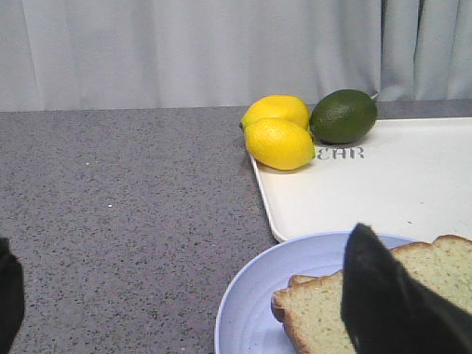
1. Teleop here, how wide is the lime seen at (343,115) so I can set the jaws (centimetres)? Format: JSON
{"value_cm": 7.8}
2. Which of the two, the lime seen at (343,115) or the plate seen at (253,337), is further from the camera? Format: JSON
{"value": "lime"}
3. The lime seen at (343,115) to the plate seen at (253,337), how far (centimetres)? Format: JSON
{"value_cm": 32.9}
